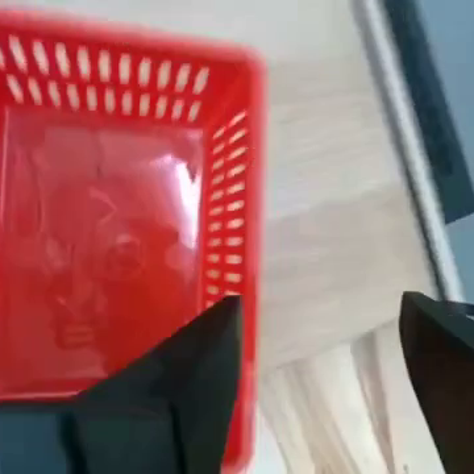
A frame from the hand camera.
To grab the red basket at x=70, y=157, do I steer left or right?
Left.

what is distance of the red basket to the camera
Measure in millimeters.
~195mm.

